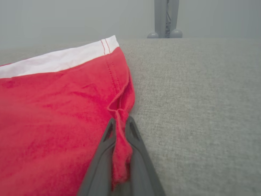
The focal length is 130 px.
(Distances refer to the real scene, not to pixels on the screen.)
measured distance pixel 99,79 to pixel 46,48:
16.6 cm.
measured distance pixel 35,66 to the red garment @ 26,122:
7.7 cm.
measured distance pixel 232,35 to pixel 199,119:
46.9 cm.
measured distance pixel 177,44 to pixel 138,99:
10.7 cm.
